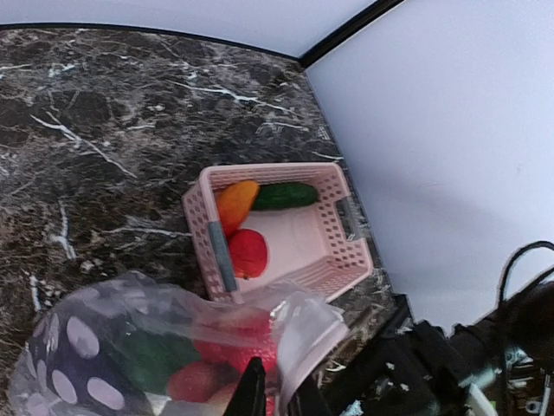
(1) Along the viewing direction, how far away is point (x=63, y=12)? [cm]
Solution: It's roughly 32.7 centimeters from the lens.
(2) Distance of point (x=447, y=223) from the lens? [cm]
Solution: 63.0 centimeters or so.
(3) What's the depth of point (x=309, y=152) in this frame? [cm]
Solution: 63.4 centimeters from the camera.
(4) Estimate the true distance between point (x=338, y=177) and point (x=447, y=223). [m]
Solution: Close to 0.335 meters.
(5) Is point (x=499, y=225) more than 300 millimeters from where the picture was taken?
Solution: Yes.
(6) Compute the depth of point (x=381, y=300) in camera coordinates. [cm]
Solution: About 65.5 centimeters from the camera.
